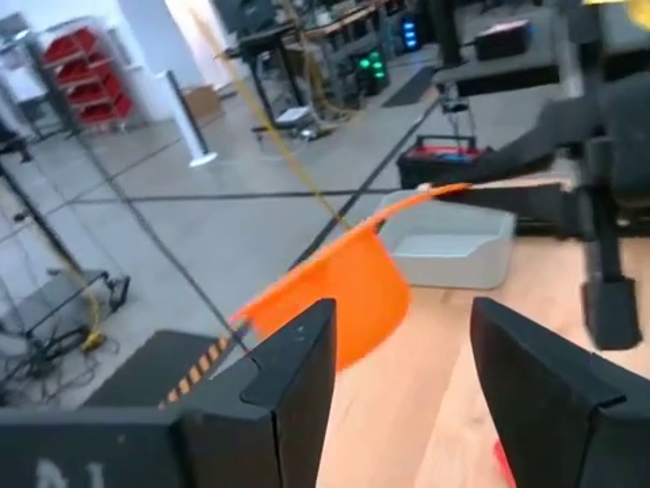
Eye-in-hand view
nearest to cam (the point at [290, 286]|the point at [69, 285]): The point at [290, 286].
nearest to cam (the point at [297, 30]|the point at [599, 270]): The point at [599, 270].
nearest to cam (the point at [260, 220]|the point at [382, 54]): The point at [260, 220].
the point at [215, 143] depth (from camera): 5.1 m.
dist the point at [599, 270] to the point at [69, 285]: 3.0 m.
